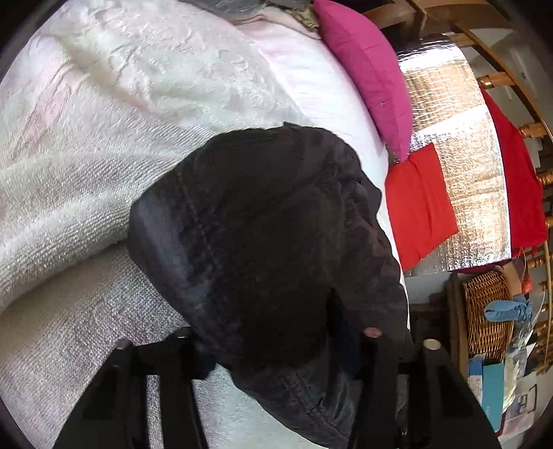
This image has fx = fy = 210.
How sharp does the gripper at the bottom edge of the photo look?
The gripper looks dark and blurry.
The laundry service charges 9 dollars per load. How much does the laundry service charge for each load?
9 dollars
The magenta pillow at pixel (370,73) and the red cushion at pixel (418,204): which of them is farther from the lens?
Probably the red cushion.
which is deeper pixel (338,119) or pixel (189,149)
Pixel (338,119) is farther.
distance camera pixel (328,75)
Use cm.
Estimated at 30.9 centimeters.
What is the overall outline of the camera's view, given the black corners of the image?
Round
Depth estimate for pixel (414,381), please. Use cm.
5.2 centimeters from the camera.
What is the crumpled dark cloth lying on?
A pale textured cover
